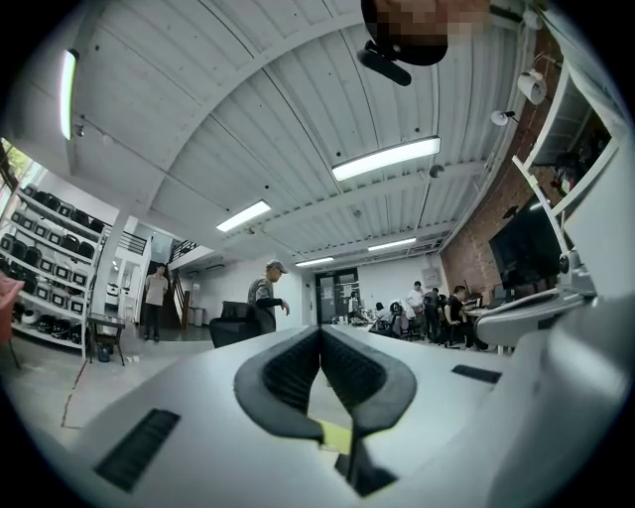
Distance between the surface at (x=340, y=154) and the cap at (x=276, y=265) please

roughly 1.53 meters

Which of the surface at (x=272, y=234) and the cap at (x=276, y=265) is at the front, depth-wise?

the cap at (x=276, y=265)

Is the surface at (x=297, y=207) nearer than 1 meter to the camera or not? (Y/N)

N

